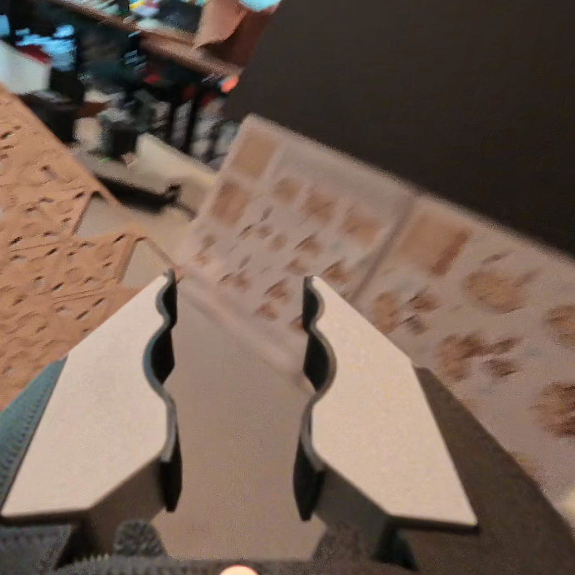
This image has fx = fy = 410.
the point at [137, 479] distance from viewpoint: 2.5 inches
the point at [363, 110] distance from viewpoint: 13.9 inches
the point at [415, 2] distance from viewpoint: 13.7 inches
